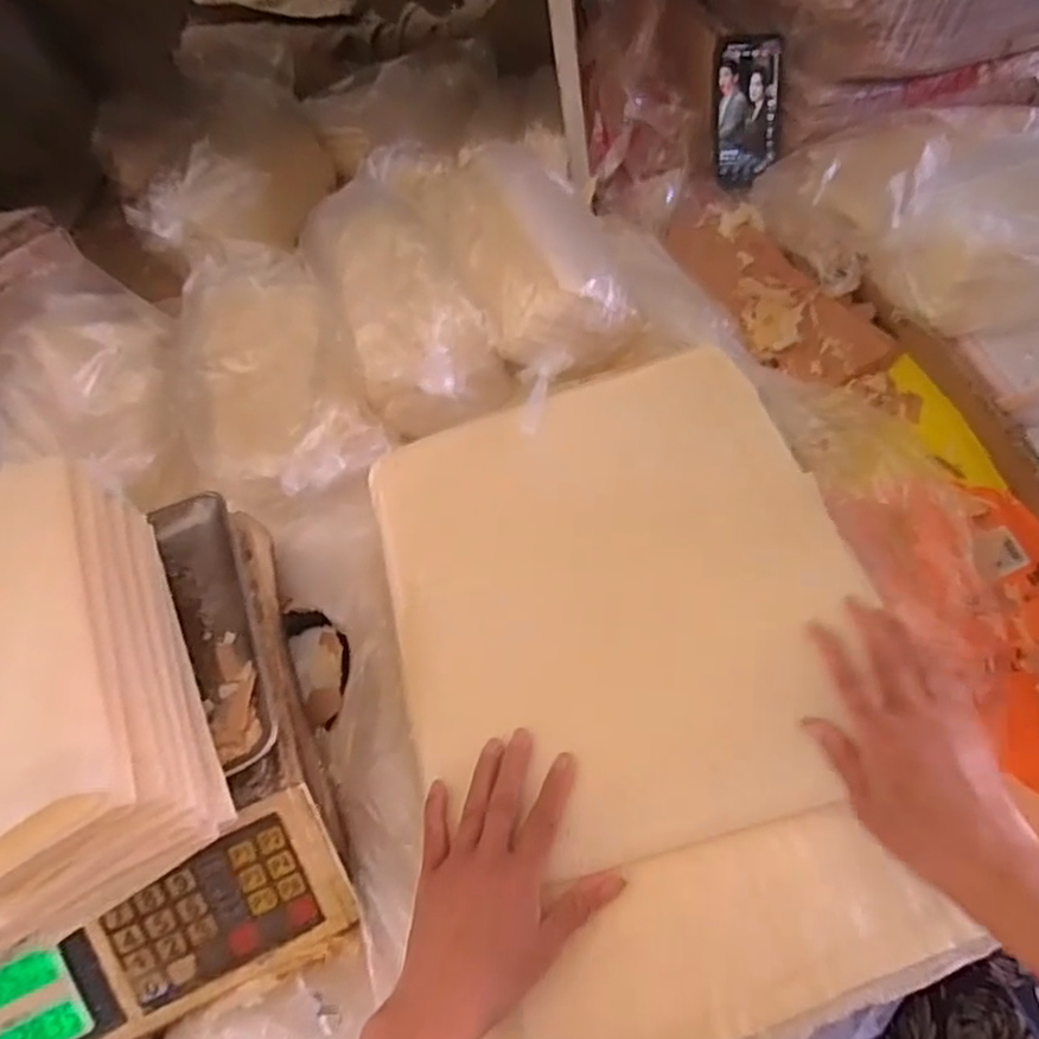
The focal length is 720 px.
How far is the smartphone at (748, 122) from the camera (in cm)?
85.0
